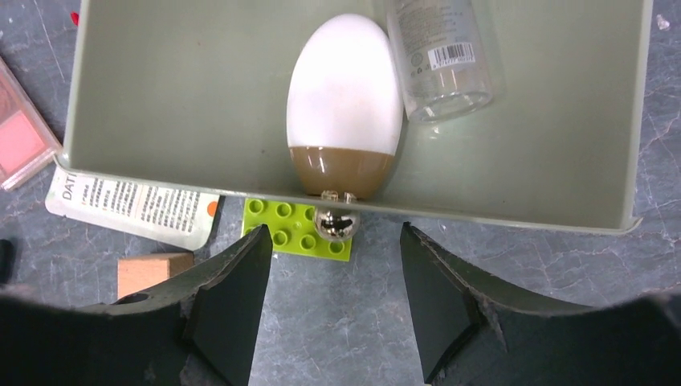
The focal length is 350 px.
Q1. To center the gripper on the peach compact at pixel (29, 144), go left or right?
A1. Left.

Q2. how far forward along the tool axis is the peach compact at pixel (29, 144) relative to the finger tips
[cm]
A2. About 7.8 cm.

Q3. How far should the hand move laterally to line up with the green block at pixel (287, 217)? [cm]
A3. 2.7 cm left.

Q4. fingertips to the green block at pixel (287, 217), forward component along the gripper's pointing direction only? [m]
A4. About 0.030 m.

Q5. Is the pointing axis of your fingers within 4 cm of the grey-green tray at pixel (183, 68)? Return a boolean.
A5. False

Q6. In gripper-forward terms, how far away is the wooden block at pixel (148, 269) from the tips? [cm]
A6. About 0.6 cm.

